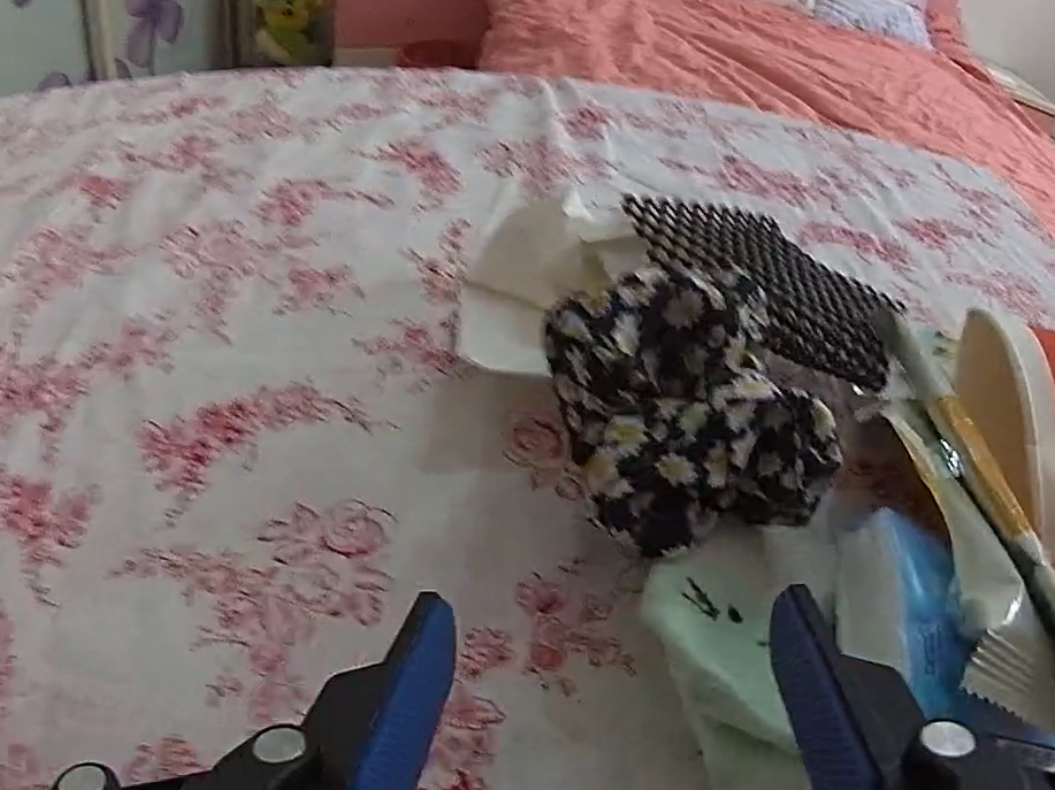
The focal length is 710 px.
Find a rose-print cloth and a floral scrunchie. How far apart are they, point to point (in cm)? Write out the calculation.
Rose-print cloth: at (91, 422), depth ≈ 17.4 cm
Floral scrunchie: at (673, 412), depth ≈ 15.4 cm
Offset in the image plane ≈ 17.2 cm
Depth offset = 17.4 − 15.4 = 2.0 cm
Straight-line distance = √(offset in the image plane² + depth offset²) = √(17.2² + 2.0²) = 17.3 cm
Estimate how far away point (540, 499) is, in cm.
18.8
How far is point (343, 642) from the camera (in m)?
0.150
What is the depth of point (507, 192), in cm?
29.2
